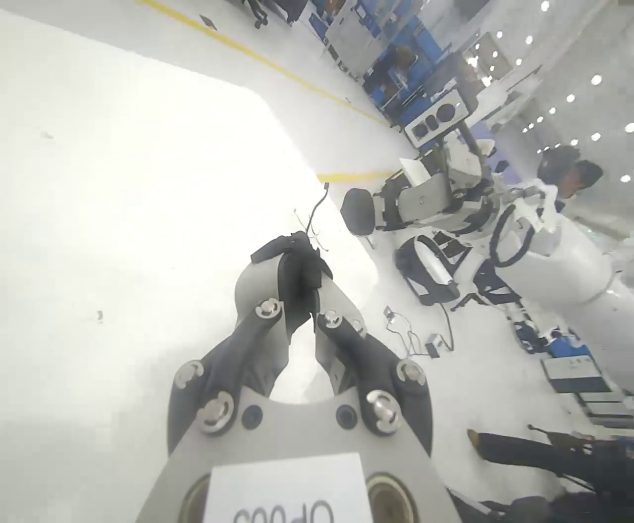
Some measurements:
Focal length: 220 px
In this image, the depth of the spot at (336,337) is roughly 8 cm.
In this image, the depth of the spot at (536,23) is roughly 395 cm.
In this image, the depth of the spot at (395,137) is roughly 471 cm.
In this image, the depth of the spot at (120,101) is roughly 31 cm.
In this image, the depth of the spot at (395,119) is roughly 508 cm.
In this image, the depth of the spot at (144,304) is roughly 23 cm.
